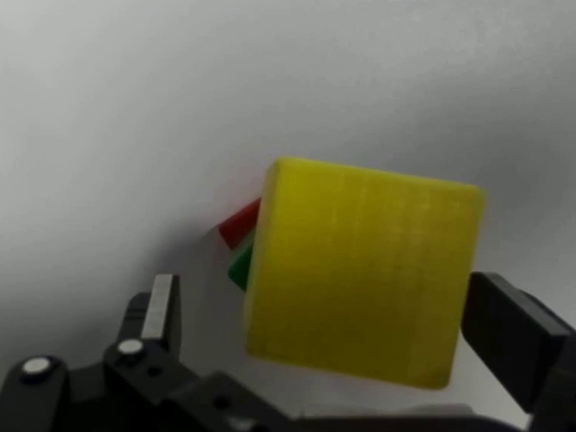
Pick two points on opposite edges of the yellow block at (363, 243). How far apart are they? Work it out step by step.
Physical size ≈ 5.5 cm
Edges: (340, 373), (377, 170)
Apparent size = √((377 - 340)² + (373 - 170)²) = 206 px
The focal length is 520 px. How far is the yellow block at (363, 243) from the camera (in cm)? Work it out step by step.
Depth = focal length · physical size / apparent size = 520 · 5.5 / 206 = 13.9 cm
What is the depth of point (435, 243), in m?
0.137
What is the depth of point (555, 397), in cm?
9.1
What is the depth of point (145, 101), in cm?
27.3
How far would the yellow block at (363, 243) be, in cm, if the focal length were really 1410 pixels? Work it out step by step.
Depth = focal length · physical size / apparent size = 1410 · 5.5 / 206 = 37.6 cm
